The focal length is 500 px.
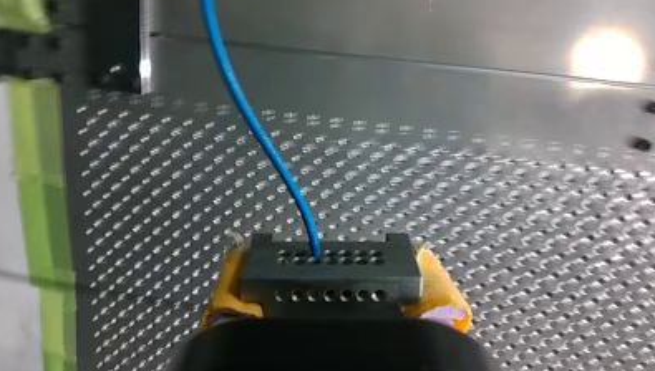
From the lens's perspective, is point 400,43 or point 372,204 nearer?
point 400,43

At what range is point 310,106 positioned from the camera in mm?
426

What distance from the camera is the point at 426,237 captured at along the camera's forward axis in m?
0.45

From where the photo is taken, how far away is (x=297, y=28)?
40.7 cm

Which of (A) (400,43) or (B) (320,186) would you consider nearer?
(A) (400,43)

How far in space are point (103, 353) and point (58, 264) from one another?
0.366 ft

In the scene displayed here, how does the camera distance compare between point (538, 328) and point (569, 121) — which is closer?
point (569, 121)

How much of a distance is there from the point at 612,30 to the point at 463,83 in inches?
4.42

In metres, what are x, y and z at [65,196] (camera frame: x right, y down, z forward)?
(-0.254, 0.011, 0.484)

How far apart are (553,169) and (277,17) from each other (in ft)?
0.85

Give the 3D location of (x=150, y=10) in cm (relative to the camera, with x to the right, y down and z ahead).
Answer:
(-14.7, -14.5, 41.7)

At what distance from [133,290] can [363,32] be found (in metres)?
0.34

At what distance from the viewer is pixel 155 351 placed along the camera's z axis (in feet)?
1.74

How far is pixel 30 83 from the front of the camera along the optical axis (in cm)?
45.0

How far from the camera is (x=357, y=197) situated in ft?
1.47

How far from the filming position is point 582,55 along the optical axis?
1.271 feet

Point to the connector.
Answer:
[330,275]

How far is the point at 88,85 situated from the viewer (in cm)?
44.4
